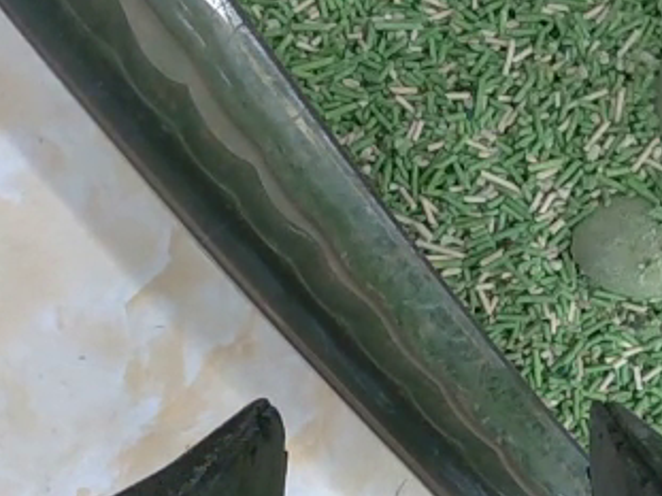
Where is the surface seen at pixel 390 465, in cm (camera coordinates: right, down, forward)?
(1.8, 6.5, 24.6)

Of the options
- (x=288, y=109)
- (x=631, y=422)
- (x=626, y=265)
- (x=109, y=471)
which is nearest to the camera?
(x=631, y=422)

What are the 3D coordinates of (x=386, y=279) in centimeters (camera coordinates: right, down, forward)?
(1.0, 0.6, 15.4)

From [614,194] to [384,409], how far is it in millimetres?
81

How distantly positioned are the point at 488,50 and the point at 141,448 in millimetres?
146

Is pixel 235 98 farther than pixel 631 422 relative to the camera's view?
Yes

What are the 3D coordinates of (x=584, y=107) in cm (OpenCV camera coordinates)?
(6.5, -3.6, 20.9)

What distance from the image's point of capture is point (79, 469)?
24.1 centimetres

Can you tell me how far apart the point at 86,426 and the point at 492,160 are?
0.14 meters

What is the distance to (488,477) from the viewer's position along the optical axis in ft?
0.56

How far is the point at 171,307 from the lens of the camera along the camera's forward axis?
0.801 feet

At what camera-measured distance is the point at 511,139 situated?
0.20 metres

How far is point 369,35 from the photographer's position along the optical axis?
0.698ft

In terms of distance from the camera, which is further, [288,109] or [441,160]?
[441,160]

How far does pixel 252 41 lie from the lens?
0.15 m

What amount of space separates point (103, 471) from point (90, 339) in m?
0.04

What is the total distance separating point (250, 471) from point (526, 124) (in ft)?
0.39

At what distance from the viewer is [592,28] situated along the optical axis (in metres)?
0.21

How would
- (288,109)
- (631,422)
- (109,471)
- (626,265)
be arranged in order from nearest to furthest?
(631,422) → (288,109) → (626,265) → (109,471)

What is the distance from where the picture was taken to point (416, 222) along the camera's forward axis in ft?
0.67

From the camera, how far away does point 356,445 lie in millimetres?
246

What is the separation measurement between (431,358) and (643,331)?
7.6cm

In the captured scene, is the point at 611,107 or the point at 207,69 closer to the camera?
the point at 207,69
